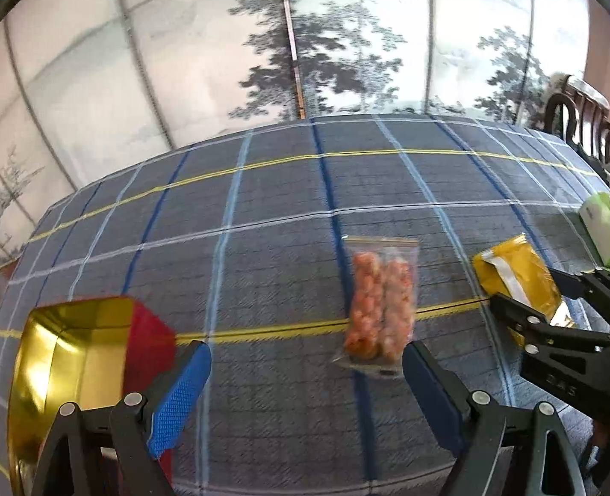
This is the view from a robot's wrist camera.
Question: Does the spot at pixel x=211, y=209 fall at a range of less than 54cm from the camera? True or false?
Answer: True

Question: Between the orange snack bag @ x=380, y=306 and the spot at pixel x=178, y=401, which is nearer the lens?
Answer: The spot at pixel x=178, y=401

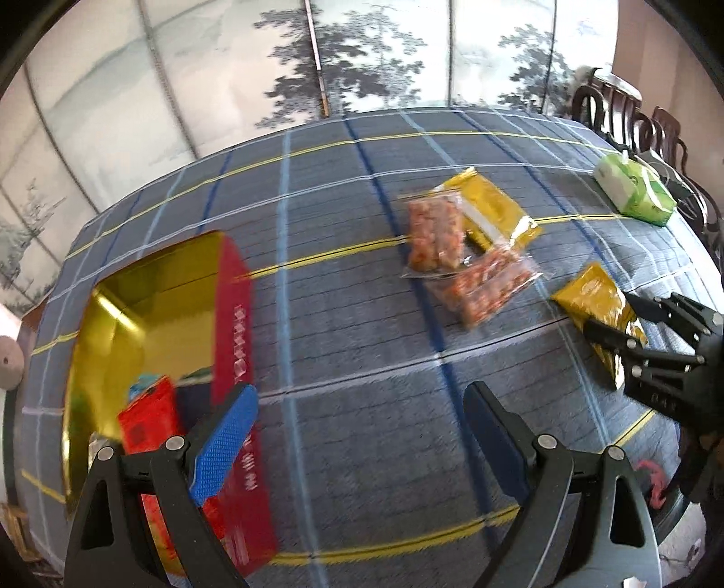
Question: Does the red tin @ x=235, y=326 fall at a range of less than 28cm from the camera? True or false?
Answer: True

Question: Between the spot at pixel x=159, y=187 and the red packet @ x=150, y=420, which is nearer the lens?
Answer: The red packet @ x=150, y=420

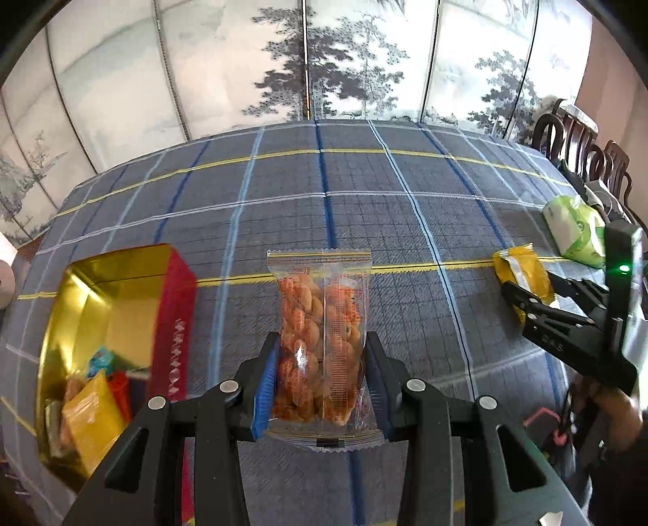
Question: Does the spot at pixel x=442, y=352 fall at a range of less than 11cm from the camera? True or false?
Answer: False

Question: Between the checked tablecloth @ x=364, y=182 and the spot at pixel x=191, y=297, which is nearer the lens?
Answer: The spot at pixel x=191, y=297

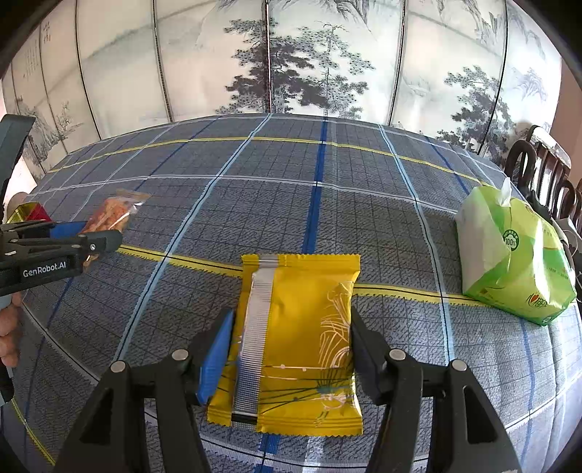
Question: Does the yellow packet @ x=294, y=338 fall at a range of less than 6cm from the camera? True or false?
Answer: False

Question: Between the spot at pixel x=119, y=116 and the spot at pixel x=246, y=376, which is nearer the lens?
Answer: The spot at pixel x=246, y=376

